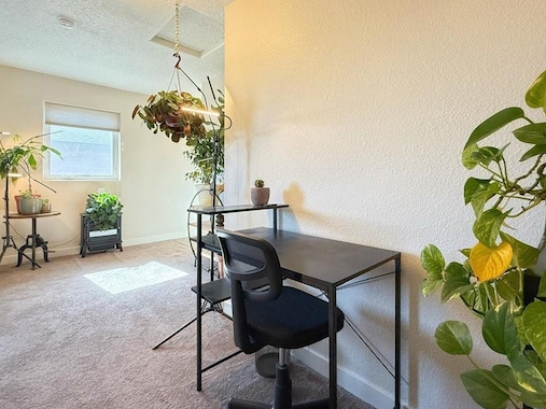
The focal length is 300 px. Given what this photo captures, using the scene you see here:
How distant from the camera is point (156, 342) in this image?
7.11 feet

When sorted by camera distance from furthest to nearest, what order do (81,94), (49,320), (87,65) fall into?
(81,94)
(87,65)
(49,320)

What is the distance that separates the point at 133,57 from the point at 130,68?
16.3 inches

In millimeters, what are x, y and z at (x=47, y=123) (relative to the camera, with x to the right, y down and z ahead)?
(-3134, -1134, 4386)

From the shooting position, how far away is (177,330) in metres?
2.31

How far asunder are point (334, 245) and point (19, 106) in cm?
472

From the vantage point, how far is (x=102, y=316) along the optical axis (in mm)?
2584

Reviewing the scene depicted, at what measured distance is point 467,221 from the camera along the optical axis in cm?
115

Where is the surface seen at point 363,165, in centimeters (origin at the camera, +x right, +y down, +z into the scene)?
(47, -20, 152)

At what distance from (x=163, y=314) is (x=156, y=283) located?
835mm

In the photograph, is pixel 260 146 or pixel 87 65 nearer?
pixel 260 146

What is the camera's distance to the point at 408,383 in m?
1.35

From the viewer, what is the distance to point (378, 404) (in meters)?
1.47

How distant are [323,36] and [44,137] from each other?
4358 mm

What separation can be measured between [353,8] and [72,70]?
404cm

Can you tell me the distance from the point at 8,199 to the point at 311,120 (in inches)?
162

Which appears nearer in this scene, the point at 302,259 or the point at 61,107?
the point at 302,259

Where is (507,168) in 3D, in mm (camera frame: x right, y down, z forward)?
(855, -130, 1049)

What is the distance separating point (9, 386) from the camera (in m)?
1.72

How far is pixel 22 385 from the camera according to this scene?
5.68 feet

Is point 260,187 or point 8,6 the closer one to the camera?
point 260,187

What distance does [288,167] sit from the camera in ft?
6.37

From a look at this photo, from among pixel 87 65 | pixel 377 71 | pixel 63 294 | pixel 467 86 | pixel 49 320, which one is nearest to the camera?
pixel 467 86
